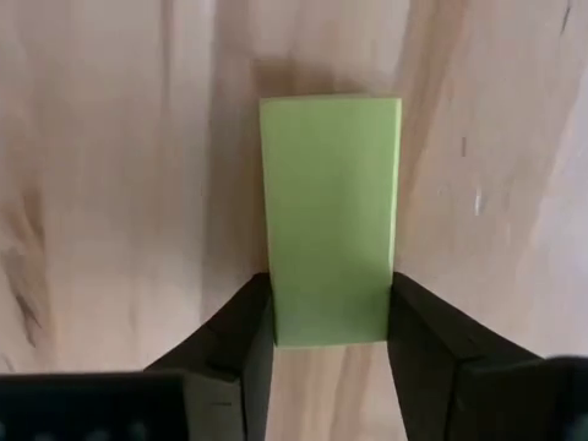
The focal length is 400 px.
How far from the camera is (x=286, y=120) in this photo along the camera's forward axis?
83mm

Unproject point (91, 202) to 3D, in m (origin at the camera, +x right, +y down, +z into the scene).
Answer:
(-0.054, -0.005, 0.105)

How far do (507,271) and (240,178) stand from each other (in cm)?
7.7

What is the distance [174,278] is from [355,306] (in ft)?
0.169

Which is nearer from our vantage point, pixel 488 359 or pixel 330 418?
pixel 488 359

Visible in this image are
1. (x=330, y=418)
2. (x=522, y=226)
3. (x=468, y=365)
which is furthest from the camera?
(x=330, y=418)

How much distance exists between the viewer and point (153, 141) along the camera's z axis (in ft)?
0.328

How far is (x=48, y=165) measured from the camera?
10.2 cm

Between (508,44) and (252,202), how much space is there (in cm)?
7.2

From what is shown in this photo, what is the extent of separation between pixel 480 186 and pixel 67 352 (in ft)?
0.423

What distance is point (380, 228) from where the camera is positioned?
3.57 inches

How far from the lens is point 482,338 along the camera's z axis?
0.228ft

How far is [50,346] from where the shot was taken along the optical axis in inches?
4.72

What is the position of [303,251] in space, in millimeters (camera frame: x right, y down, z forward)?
(2, 7, 92)

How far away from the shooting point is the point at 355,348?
119mm

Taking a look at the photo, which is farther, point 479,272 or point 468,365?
point 479,272

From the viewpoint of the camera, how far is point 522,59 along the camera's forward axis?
0.093 m
